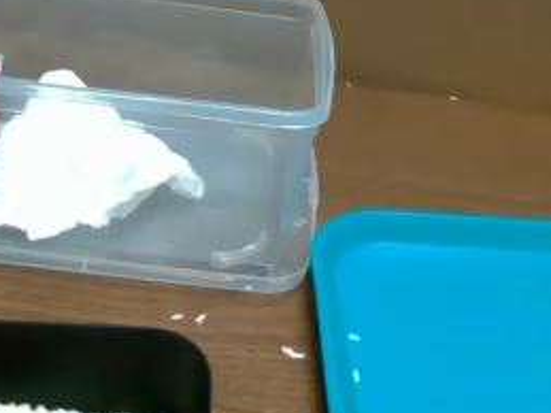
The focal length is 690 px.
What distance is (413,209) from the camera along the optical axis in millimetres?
452

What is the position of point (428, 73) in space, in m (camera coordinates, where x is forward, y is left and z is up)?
(0.606, -0.136, 0.118)

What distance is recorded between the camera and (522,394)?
0.325 metres

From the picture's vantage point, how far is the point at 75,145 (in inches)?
13.06

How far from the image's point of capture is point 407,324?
0.355 meters

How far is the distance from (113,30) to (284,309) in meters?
0.235

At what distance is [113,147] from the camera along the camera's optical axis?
13.04 inches

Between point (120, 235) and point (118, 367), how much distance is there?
0.103m

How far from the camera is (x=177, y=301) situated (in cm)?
35.5

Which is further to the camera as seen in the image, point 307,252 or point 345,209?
point 345,209

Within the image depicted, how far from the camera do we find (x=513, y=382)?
1.088ft

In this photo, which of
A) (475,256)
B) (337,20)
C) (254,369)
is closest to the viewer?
(254,369)

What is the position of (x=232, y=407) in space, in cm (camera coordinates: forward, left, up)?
(30.4, 1.8, -8.6)

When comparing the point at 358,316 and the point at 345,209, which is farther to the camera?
the point at 345,209

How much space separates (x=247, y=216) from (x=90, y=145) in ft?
0.285

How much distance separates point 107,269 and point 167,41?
183mm

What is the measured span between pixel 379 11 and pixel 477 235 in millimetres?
246

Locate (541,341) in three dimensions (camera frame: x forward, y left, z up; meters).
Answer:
(0.356, -0.137, -0.069)

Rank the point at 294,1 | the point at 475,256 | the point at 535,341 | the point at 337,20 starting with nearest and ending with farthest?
the point at 535,341 < the point at 475,256 < the point at 294,1 < the point at 337,20

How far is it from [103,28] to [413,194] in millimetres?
239

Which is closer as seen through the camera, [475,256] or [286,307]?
[286,307]

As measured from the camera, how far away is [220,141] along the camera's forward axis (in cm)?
32.3

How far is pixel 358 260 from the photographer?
394mm
